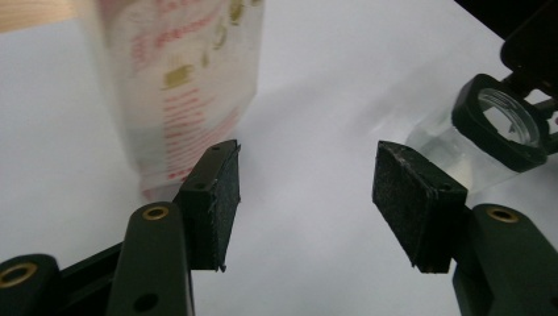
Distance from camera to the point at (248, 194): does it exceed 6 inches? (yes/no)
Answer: Yes
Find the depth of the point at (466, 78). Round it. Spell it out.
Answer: Fifteen inches
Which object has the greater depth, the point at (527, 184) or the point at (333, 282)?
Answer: The point at (527, 184)
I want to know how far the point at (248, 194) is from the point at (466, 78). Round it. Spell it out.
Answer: Fourteen inches
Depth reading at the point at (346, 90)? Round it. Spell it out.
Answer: Twelve inches
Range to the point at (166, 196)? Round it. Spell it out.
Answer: Eight inches
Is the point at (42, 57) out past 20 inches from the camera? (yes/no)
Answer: No
